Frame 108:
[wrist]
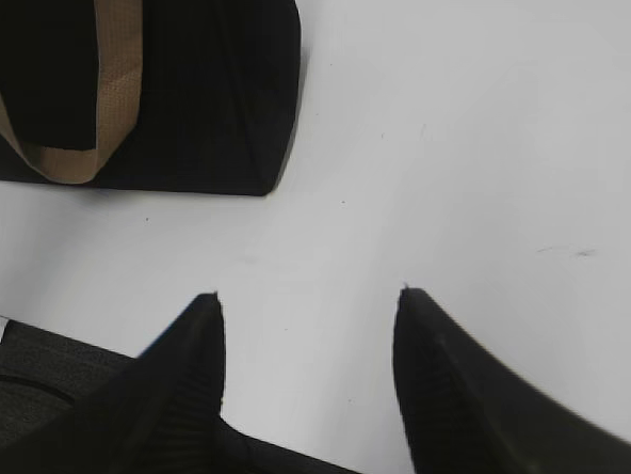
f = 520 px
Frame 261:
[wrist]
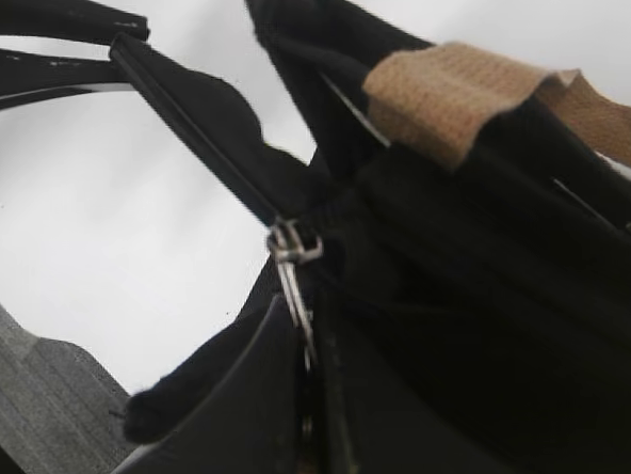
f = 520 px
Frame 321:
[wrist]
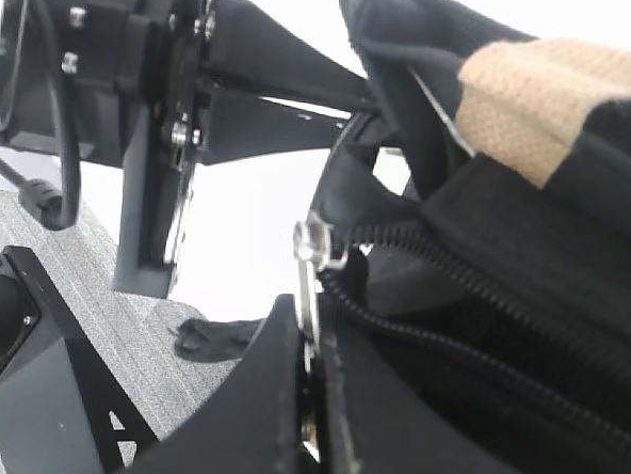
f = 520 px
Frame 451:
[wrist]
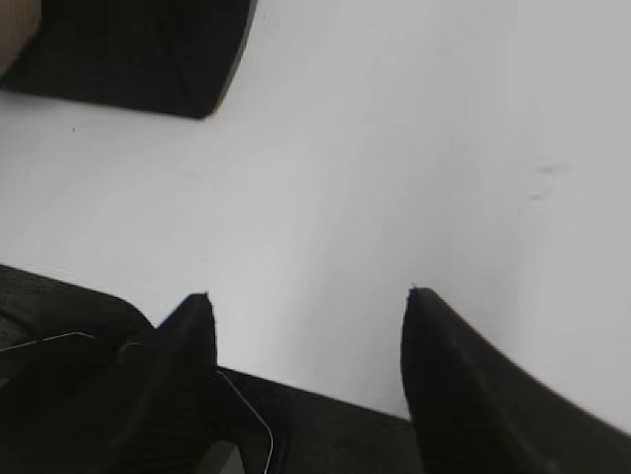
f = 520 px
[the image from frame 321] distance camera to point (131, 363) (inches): 53.7
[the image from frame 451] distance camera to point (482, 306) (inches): 13.6
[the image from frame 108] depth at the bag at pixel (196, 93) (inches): 12.8
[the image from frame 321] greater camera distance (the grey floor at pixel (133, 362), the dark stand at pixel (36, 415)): grey floor
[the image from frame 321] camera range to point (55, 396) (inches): 16.6
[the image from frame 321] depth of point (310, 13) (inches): 14.7
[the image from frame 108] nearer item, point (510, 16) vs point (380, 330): point (380, 330)
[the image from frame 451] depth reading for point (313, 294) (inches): 13.7
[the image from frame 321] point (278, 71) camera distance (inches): 7.1
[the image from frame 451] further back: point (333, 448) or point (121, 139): point (333, 448)
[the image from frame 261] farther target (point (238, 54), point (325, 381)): point (238, 54)
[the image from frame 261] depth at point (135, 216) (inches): 14.2
